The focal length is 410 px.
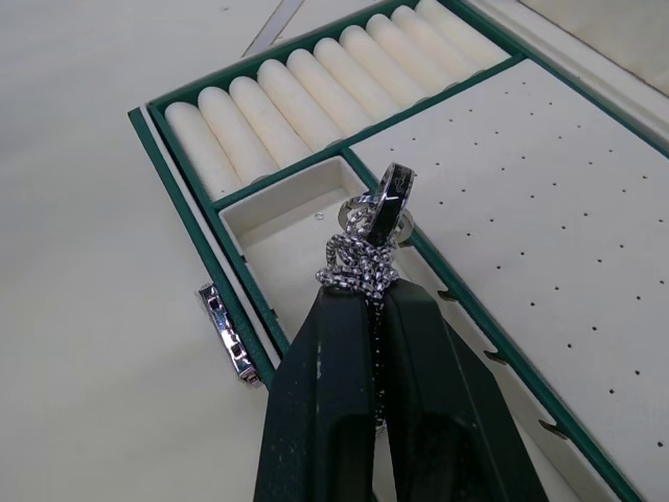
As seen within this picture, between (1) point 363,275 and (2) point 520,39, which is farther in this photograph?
(2) point 520,39

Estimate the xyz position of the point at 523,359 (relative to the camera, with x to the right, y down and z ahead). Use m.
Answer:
(0.051, 0.030, 0.110)

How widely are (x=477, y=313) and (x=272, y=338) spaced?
0.197ft

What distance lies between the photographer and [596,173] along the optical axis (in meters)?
0.140

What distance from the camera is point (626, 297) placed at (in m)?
0.116

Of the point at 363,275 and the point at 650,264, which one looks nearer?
the point at 363,275

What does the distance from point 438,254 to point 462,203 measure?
0.073 ft

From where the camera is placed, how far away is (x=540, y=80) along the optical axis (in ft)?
0.540

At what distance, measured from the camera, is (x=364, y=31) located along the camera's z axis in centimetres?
19.1

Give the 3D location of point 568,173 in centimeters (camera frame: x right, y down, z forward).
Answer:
(8.1, -2.6, 14.0)

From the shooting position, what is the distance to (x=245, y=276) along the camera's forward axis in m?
0.130

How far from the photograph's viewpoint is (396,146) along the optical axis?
0.151 metres

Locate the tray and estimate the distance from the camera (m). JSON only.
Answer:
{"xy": [314, 158], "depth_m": 0.152}

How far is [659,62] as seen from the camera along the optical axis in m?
0.159

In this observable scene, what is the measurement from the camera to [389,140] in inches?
6.01

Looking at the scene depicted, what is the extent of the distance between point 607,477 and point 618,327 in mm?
39

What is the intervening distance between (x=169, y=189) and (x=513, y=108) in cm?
13.4

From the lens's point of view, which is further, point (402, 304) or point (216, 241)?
point (216, 241)
